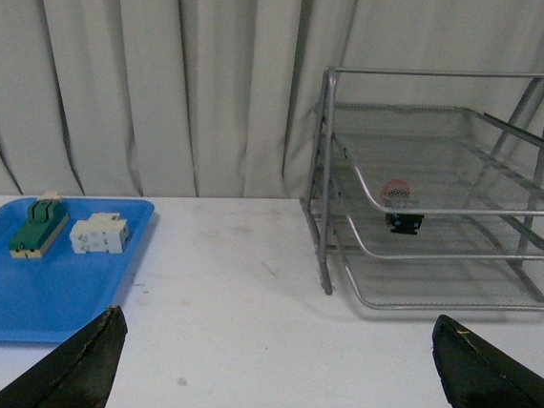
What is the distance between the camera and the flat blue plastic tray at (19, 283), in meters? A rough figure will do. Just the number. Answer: 0.52
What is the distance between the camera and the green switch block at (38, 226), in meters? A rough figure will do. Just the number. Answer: 0.59
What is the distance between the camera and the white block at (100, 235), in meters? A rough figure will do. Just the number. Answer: 0.57
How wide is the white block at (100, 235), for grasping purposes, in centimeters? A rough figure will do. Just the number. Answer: 9
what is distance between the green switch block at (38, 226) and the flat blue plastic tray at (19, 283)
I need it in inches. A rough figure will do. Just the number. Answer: 4
